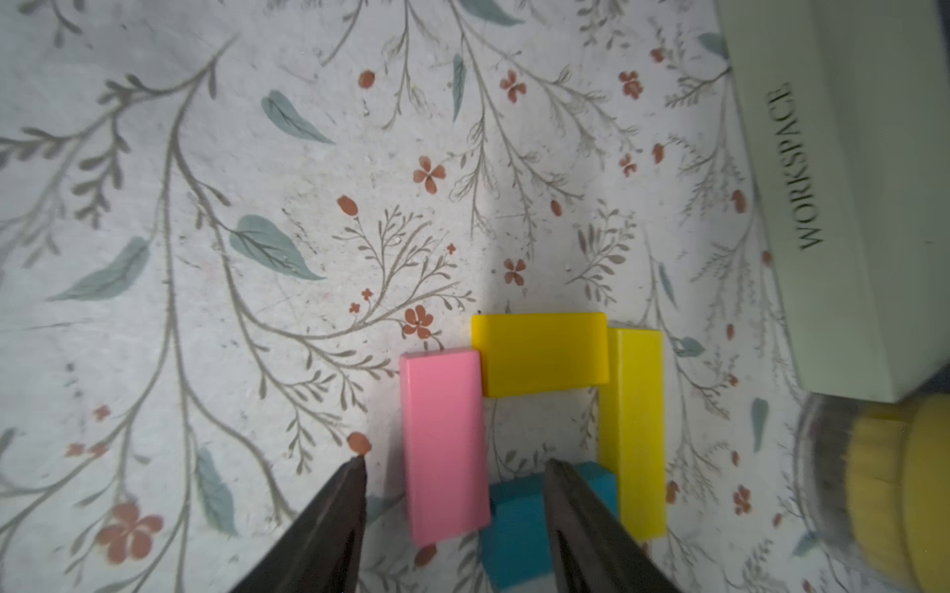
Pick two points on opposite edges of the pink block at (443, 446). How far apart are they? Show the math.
Actual size ≈ 3.0 cm
Edge pixels: (404, 449), (484, 444)
Size in pixels = √((484 - 404)² + (449 - 444)²) = 80 px
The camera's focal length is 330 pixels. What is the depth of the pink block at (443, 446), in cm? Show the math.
Depth = focal length × actual size / size in pixels = 330 × 3.0 / 80 = 12.4 cm
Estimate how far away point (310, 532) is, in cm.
6.7
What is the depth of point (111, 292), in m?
0.101
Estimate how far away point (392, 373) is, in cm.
12.9
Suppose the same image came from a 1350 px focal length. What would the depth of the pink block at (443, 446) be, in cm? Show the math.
Depth = focal length × actual size / size in pixels = 1350 × 3.0 / 80 = 50.6 cm
